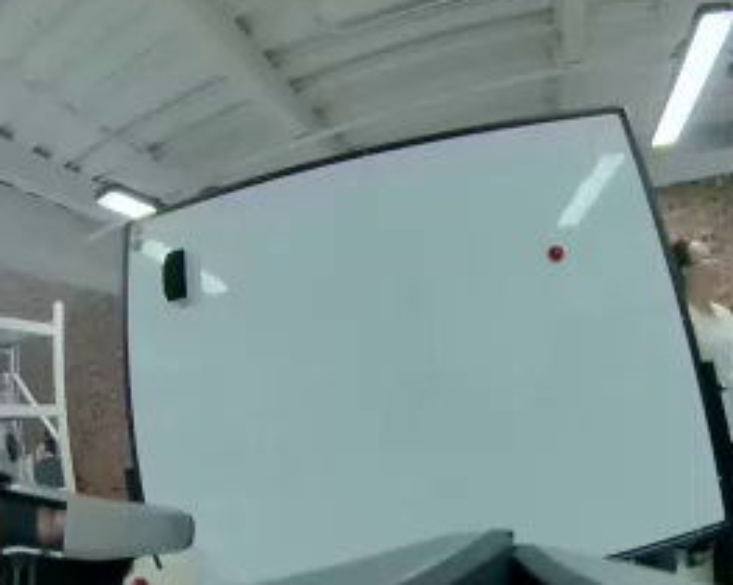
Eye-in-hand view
Would you say the point at <255, 107> sits under 100 cm away from the camera? Answer yes or no. Answer: no
Could you figure out which of the point at <572, 293> and the point at <285, 313> is farther away? Answer: Checking the point at <572, 293> against the point at <285, 313>, the farther from the camera turns out to be the point at <285, 313>.
Which of these is closer to the viewer: the point at <397, 435> or the point at <149, 268>? Answer: Between the point at <397, 435> and the point at <149, 268>, the one closer to the camera is the point at <397, 435>.
Checking: how far is the point at <397, 435> from the point at <438, 188>? Answer: The distance of the point at <397, 435> from the point at <438, 188> is about 50.0 cm.
the camera and the point at <436, 410> less than 40 cm apart? Answer yes or no. Answer: no
need distance the point at <436, 410> to the point at <572, 293> Answer: A straight line from the point at <436, 410> to the point at <572, 293> would be 34.3 cm long.
The point at <149, 268> from the point at <285, 313>, distance? Answer: The actual distance between the point at <149, 268> and the point at <285, 313> is close to 39.8 cm.
